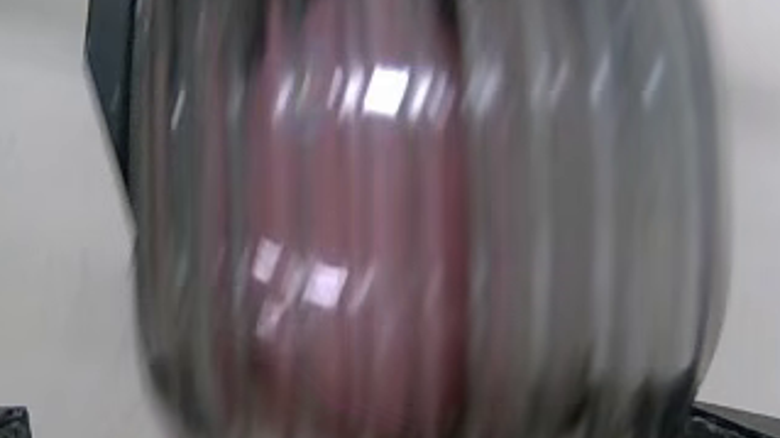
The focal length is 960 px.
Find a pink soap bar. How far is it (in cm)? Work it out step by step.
Position in the image: (358, 167)
Opposite edges: (250, 216), (468, 216)
Size in the image = 468 − 250 = 218 px
Real size ≈ 1.9 cm
Distance from the camera = focal length × real size ÷ size in the image = 960 × 1.9 ÷ 218 = 8.4 cm
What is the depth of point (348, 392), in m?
0.081
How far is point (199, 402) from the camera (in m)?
0.087
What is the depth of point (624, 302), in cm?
8.5
